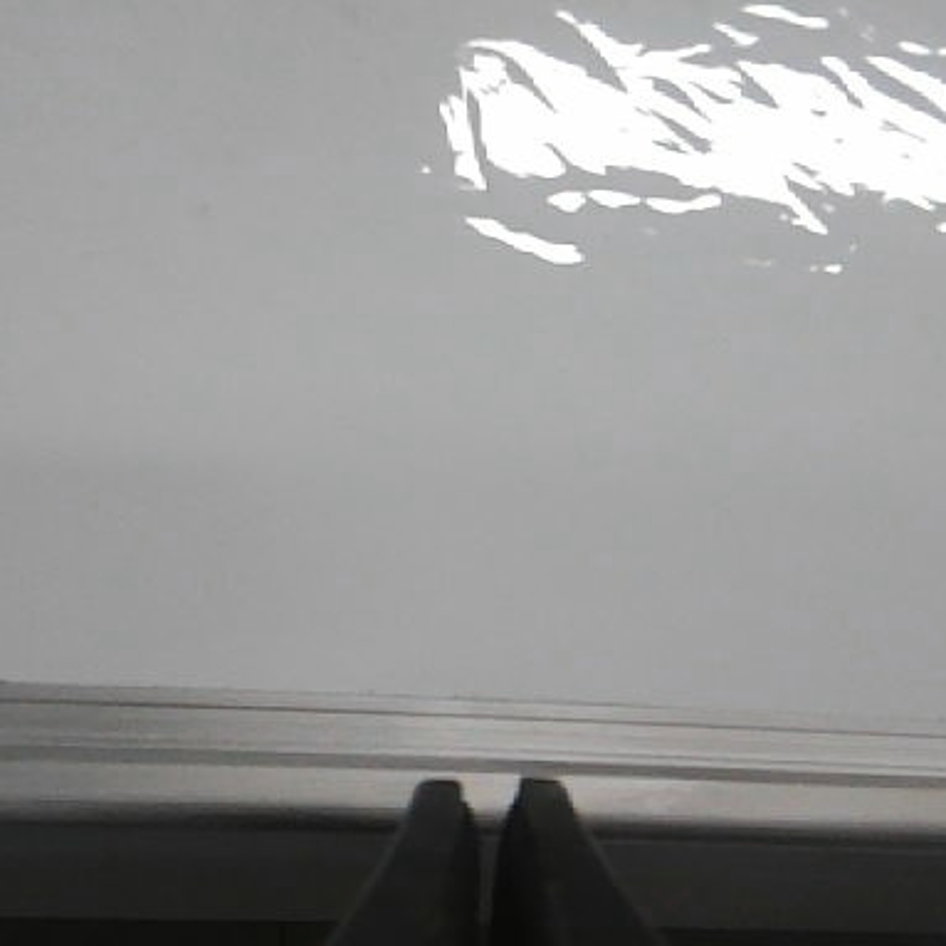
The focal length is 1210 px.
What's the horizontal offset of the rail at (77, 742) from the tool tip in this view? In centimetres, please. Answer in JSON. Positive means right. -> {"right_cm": -6}
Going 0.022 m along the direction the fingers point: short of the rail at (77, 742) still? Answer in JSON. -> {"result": true}
